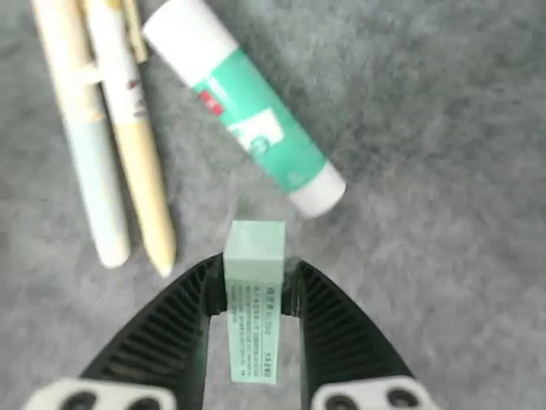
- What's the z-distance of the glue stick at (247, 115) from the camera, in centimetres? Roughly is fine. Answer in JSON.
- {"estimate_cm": 12}
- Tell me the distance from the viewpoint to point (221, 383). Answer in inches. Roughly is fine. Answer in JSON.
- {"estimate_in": 8}
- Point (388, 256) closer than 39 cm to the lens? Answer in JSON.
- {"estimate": true}
